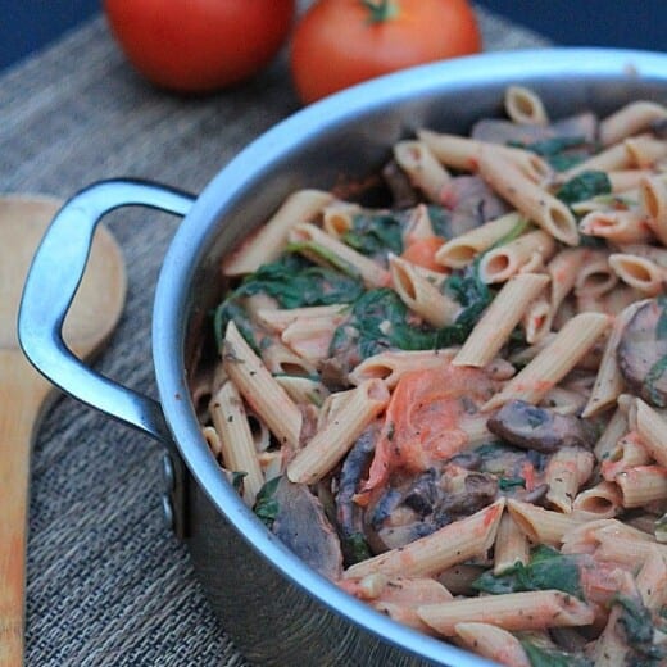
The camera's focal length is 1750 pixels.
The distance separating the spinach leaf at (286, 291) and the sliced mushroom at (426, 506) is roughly 106 mm.
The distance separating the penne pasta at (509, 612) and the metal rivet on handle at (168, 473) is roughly 112 mm.
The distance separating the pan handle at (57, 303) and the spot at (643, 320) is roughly 178 mm.
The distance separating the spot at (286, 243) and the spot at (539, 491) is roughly 140 mm.
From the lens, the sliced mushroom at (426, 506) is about 504 mm away.
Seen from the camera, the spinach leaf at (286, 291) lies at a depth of 578 mm.
